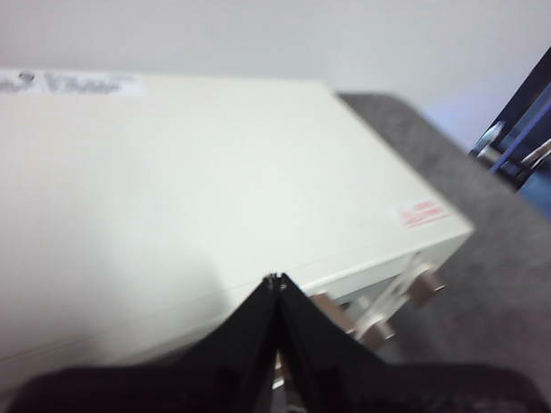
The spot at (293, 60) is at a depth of 73 centimetres.
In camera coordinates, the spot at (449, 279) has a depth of 55 centimetres.
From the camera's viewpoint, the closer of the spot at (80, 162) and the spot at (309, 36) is the spot at (80, 162).
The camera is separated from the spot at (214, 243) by 20 centimetres.
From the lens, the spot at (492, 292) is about 56 centimetres away.
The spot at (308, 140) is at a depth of 30 centimetres.
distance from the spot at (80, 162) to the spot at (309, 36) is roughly 59 centimetres
